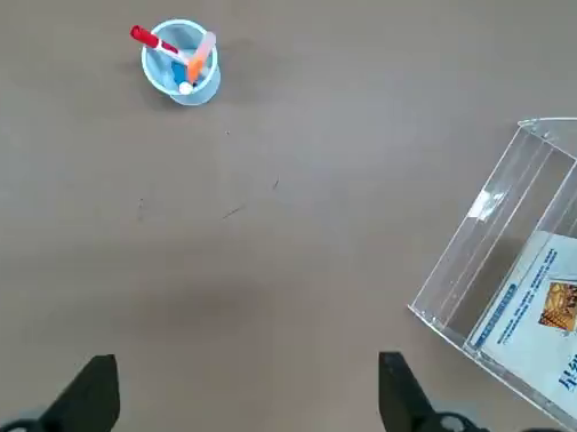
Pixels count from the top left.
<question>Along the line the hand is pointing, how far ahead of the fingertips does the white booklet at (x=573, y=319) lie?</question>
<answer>29.8cm forward.</answer>
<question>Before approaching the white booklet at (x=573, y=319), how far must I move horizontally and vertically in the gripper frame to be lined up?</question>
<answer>Shift 31.9cm to the right and 10.5cm down.</answer>
